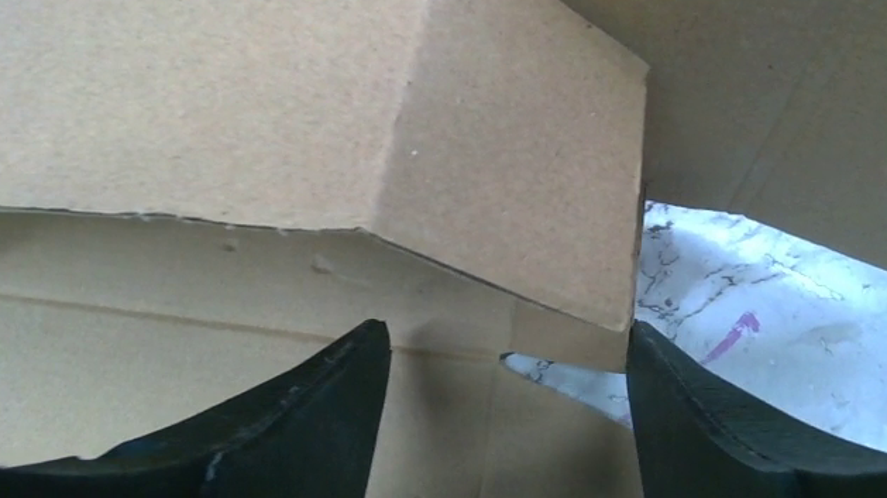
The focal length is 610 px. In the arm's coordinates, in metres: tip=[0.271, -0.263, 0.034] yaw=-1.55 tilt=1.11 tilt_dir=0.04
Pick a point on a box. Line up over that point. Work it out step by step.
Box: pixel (298, 122)
Where the gripper would land: (504, 334)
Offset right in the picture ~ -0.019 m
Offset up in the picture ~ 0.016 m
Picture right, in the arm's axes = (cos(yaw), sin(yaw)) = (cos(-1.55), sin(-1.55)) = (0.021, -1.000)
Picture up, in the arm's axes = (-sin(yaw), cos(yaw)) = (1.000, 0.021)
Move = offset right * picture right + offset up * picture up = -0.019 * (0.021, -1.000) + 0.016 * (1.000, 0.021) = (0.016, 0.019) m
Target = tip + move = (0.271, -0.263) + (0.016, 0.019) = (0.287, -0.244) m
Distance to move = sqrt(0.016**2 + 0.019**2) = 0.025 m
Already lined up (within 0.02 m)? 0.025 >= 0.02, so no
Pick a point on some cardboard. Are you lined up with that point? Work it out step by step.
Cardboard: pixel (863, 72)
Where the gripper would land: (504, 334)
Offset right in the picture ~ 0.060 m
Offset up in the picture ~ 0.032 m
Picture right, in the arm's axes = (cos(yaw), sin(yaw)) = (cos(-1.55), sin(-1.55)) = (0.021, -1.000)
Picture up, in the arm's axes = (-sin(yaw), cos(yaw)) = (1.000, 0.021)
Move = offset right * picture right + offset up * picture up = 0.060 * (0.021, -1.000) + 0.032 * (1.000, 0.021) = (0.033, -0.059) m
Target = tip + move = (0.271, -0.263) + (0.033, -0.059) = (0.304, -0.322) m
Distance to move = sqrt(0.033**2 + (-0.059)**2) = 0.068 m
Lined up (within 0.02 m)? 0.068 >= 0.02, so no
